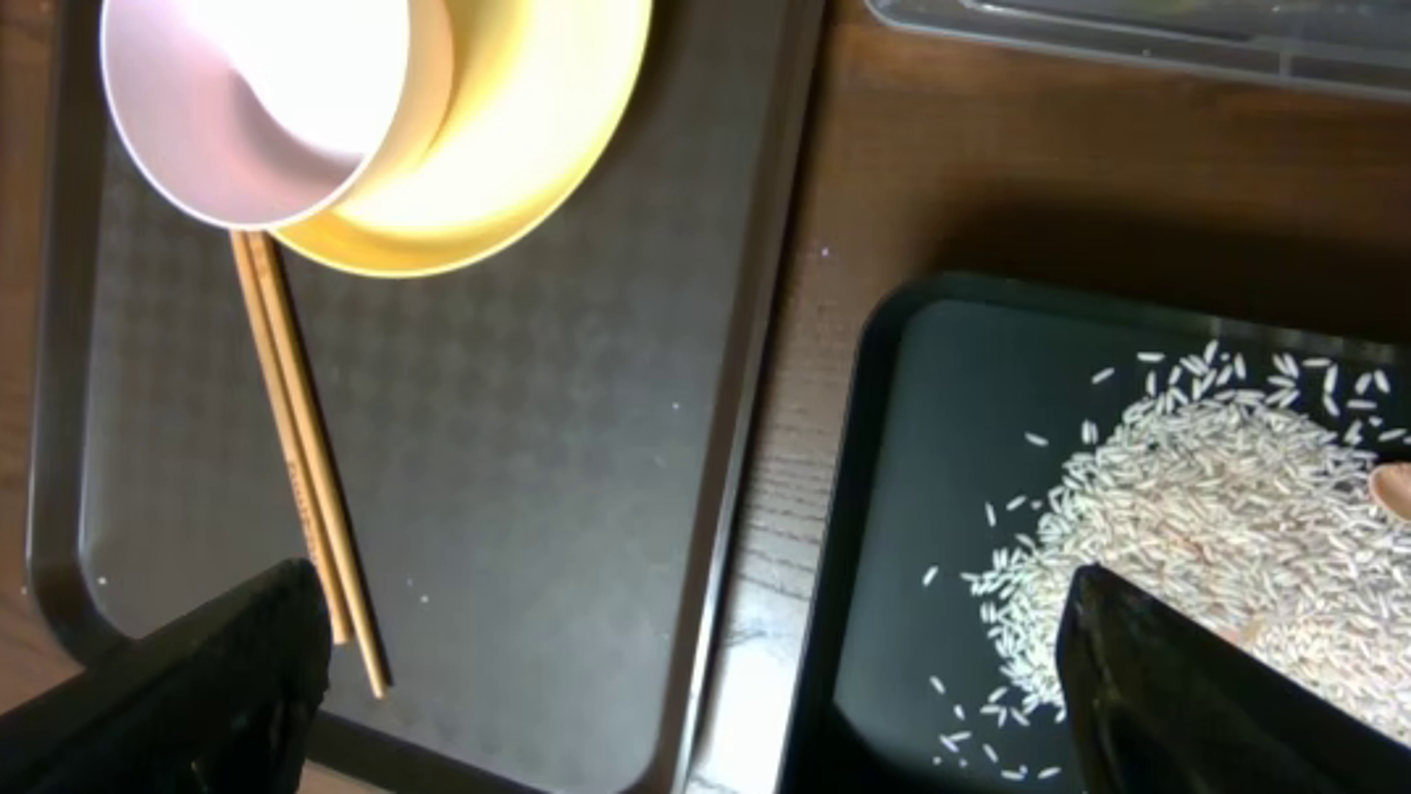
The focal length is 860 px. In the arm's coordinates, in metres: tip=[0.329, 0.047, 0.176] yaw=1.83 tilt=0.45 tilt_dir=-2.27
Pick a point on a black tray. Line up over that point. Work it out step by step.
Black tray: pixel (905, 513)
Going straight down, the gripper lands at: (841, 404)
Gap right in the picture ≈ 0.020 m
Gap up in the picture ≈ -0.033 m
Picture right, in the arm's axes = (cos(yaw), sin(yaw)) = (cos(1.83), sin(1.83)) = (-0.256, 0.967)
Picture up, in the arm's axes = (-sin(yaw), cos(yaw)) = (-0.967, -0.256)
Move = gap right × picture right + gap up × picture up = 0.020 × (-0.256, 0.967) + (-0.033) × (-0.967, -0.256) = (0.027, 0.028) m
New position = tip + move = (0.329, 0.047) + (0.027, 0.028) = (0.356, 0.075) m
Distance to move = √(0.027² + 0.028²) = 0.039 m
Lined up already (within 0.02 m)? 0.039 ≥ 0.02, so no
